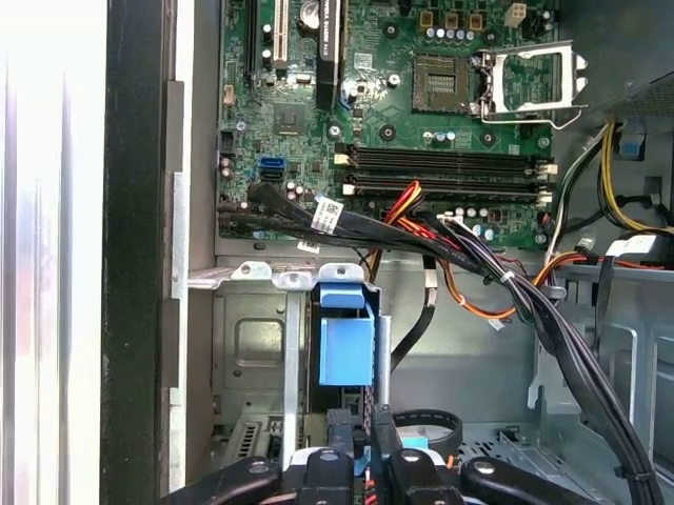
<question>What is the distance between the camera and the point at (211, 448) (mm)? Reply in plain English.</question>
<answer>Seen from the camera, the point at (211, 448) lies at a depth of 282 millimeters.</answer>
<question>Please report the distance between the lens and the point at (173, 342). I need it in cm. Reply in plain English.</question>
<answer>From the lens, the point at (173, 342) is about 14.6 centimeters away.</answer>
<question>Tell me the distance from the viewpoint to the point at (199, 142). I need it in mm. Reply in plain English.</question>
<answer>The point at (199, 142) has a depth from the camera of 245 millimeters.</answer>
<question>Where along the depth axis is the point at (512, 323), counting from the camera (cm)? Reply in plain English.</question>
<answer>The point at (512, 323) lies at roughly 33.0 centimeters from the camera.</answer>
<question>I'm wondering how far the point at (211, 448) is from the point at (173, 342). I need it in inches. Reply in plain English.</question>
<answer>The point at (173, 342) and the point at (211, 448) sit about 6.8 inches from each other.</answer>
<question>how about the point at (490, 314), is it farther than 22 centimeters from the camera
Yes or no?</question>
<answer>Yes.</answer>
